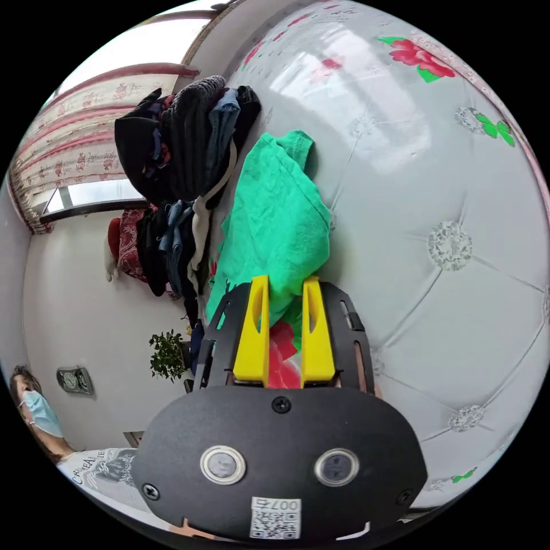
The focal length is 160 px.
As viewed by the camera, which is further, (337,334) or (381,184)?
(381,184)

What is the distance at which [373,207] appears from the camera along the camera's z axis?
4.33 inches

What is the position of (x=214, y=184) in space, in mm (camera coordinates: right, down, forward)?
(-188, -296, 422)

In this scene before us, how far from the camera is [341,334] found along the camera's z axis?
0.073 metres

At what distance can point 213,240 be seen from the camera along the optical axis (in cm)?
55.9

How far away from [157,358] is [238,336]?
1.447 m

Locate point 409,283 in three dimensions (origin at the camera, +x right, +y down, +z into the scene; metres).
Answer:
(0.097, 0.002, 0.093)

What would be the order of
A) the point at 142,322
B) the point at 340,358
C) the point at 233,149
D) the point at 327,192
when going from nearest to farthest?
1. the point at 340,358
2. the point at 327,192
3. the point at 233,149
4. the point at 142,322

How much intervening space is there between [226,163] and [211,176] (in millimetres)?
63

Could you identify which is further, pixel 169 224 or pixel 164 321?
pixel 164 321

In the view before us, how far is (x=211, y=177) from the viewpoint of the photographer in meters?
0.397

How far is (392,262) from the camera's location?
103 millimetres

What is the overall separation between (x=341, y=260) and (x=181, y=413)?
0.509 feet

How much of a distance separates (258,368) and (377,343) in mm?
109

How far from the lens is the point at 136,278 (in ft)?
4.249

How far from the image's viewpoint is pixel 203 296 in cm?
79.6

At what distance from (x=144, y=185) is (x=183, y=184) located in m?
0.122

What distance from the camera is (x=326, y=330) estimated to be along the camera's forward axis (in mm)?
75

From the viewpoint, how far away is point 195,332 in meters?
0.927

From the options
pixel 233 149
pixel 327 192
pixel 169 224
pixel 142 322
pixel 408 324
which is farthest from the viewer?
pixel 142 322

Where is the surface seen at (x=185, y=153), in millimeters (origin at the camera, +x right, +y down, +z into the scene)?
(-243, -341, 311)

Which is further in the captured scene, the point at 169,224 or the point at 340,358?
the point at 169,224
